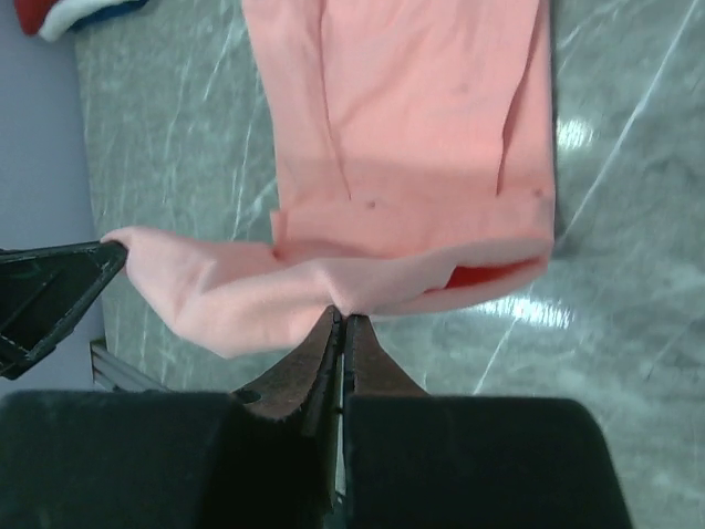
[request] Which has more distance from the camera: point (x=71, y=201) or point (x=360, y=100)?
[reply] Point (x=71, y=201).
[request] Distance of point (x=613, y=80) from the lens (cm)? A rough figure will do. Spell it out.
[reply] Twenty-two centimetres.
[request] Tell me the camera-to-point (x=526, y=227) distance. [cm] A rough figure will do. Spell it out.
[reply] Twenty-five centimetres.
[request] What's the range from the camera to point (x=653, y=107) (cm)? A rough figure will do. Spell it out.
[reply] Twenty-one centimetres.
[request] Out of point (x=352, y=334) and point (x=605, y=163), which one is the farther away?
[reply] Point (x=605, y=163).
